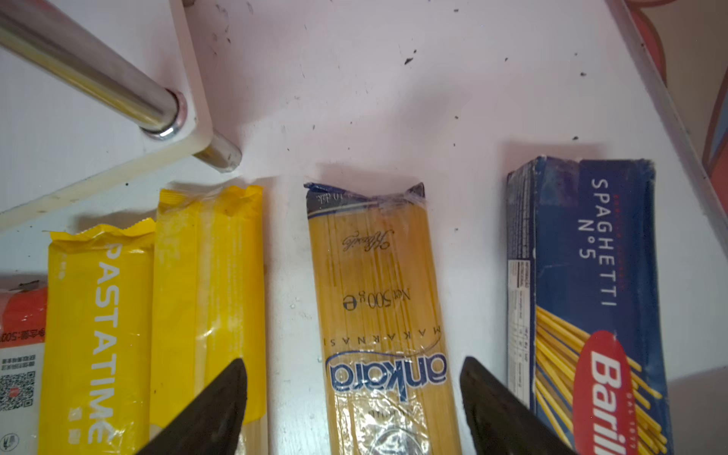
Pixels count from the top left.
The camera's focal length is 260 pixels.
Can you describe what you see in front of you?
Several packages of pasta, including yellow Pastatime packaging, a clear-fronted Ankara pack and a dark blue Barilla box, lie on a white surface, with a metal pole at the upper left and two dark gripper fingers at the bottom.

How far is the tabletop at x=394, y=98 from where the picture was taken in centimetres? Leave out the unit.
20.7

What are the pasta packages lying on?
A white surface

what is distance of the Barilla spaghetti box at x=599, y=256 to the camera
Answer in centimetres. Leave out the unit.
14.4

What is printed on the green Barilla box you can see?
The Barilla box is dark blue, not green; it says Spaghetti No. 5.

How far from the camera would you say the point at x=627, y=107 is in centimetres? Leave out the unit.
18.8

